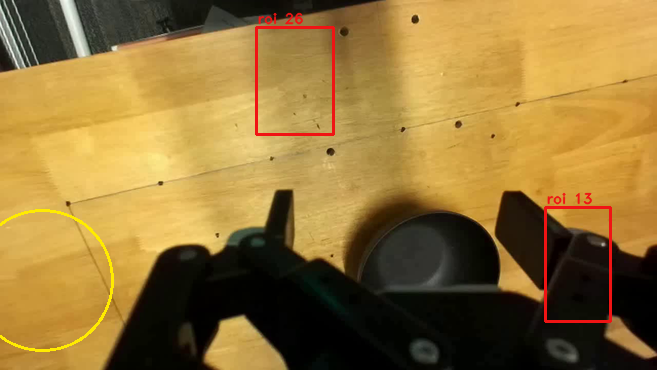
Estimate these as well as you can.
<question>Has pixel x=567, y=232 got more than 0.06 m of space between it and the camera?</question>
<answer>Yes.</answer>
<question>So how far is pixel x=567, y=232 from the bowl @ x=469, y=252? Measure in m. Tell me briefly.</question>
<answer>It comes to 0.399 m.</answer>
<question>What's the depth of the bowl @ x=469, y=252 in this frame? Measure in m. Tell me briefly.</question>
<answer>Looks like 0.506 m.</answer>
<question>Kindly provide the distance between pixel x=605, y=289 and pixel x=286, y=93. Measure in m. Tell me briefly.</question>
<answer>Approximately 0.411 m.</answer>
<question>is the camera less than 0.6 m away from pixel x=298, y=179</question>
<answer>Yes.</answer>
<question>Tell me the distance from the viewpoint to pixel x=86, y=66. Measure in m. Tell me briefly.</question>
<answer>Somewhere near 0.427 m.</answer>
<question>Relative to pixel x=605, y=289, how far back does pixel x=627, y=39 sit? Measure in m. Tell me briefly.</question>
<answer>About 0.405 m.</answer>
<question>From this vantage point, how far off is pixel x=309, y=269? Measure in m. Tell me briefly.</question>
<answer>0.094 m.</answer>
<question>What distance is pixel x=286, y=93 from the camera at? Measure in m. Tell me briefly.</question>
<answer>I'd say 0.458 m.</answer>
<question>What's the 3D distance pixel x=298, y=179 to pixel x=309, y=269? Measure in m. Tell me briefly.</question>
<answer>Estimated: 0.390 m.</answer>
